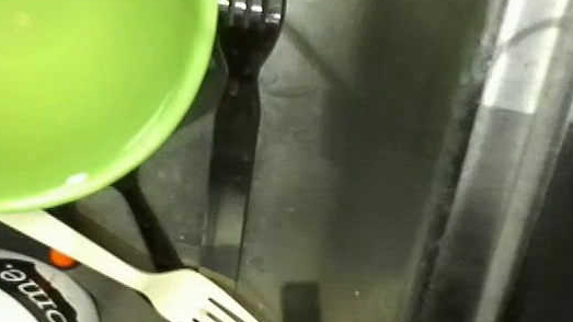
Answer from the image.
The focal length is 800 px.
1. Which is farther away in this picture, point x=247, y=193 or the green bowl at x=68, y=61? Answer in JSON.
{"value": "point x=247, y=193"}
2. Which is farther away in this picture, point x=260, y=106 or point x=59, y=117? Answer in JSON.
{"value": "point x=260, y=106"}
3. Which is farther away in this picture, point x=531, y=180 or point x=0, y=159? Answer in JSON.
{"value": "point x=0, y=159"}
4. Which is farther away in this picture, point x=356, y=49 or point x=397, y=204? Answer in JSON.
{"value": "point x=356, y=49"}
5. dist the green bowl at x=68, y=61 to point x=260, y=106? (in millimetres) No need to be exact. Answer in JSON.
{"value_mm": 87}
6. Give the 3D distance separating point x=531, y=180 and point x=397, y=204. (in millimetres) No need to be exact. Answer in JSON.
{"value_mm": 49}
7. Distance from point x=59, y=117 to point x=247, y=193? (in millimetres) No need to be exact. Answer in JSON.
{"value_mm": 102}
8. Using depth, how far is point x=356, y=49 from point x=0, y=159? (in millimetres) No need to be exact. Answer in JSON.
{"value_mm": 140}
